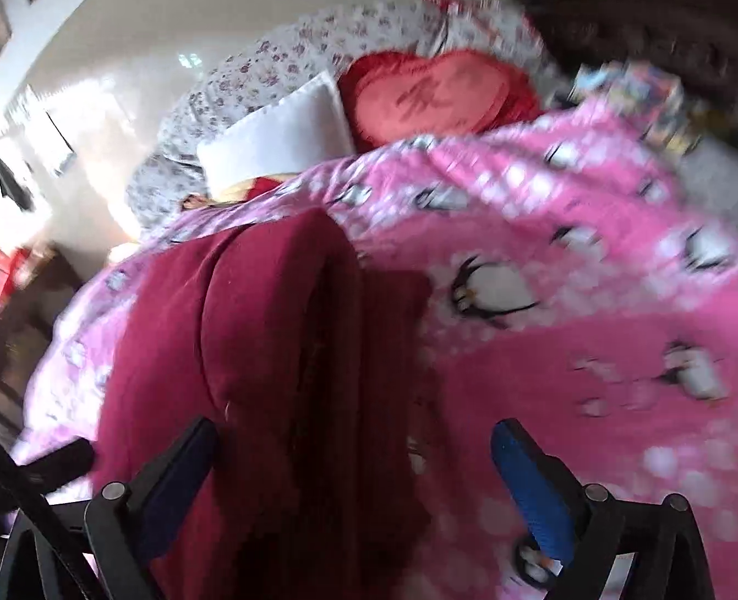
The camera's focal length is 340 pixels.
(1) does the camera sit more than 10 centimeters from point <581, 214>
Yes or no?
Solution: Yes
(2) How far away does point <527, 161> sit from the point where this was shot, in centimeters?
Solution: About 27.5 centimeters.
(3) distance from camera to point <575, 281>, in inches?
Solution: Approximately 6.8 inches.
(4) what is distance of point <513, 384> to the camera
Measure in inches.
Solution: Close to 5.7 inches.
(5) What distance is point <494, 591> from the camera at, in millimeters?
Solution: That's 92 millimeters.
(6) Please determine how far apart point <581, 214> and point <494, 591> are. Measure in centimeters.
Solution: Estimated: 24.7 centimeters.
